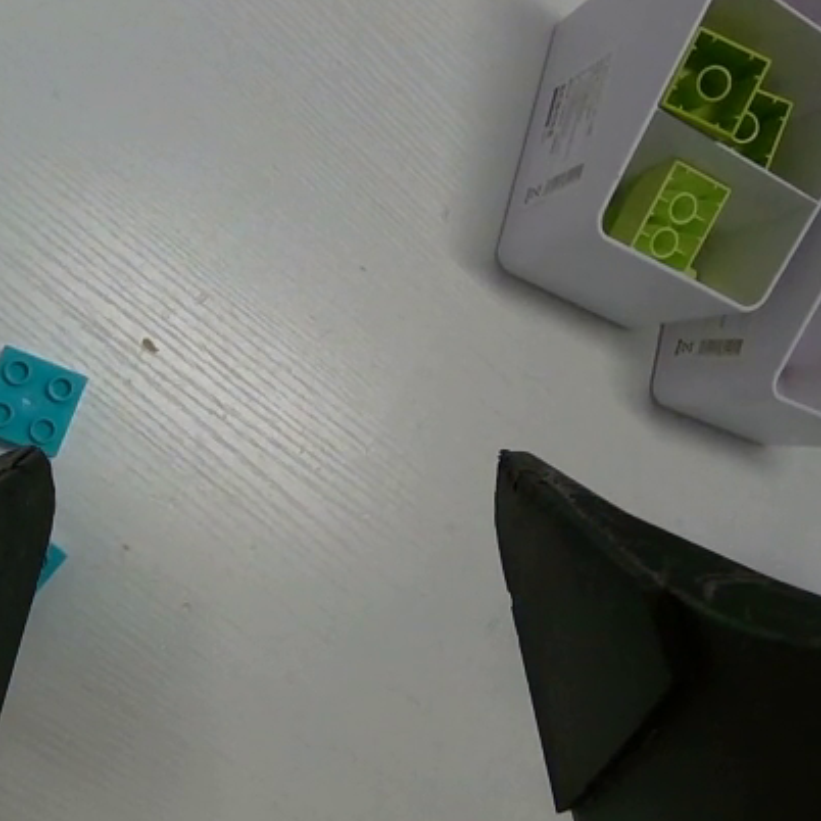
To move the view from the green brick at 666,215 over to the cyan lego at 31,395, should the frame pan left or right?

left

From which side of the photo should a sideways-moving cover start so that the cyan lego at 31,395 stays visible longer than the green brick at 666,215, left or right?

right

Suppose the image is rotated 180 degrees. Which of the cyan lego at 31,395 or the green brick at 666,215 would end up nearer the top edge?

the cyan lego

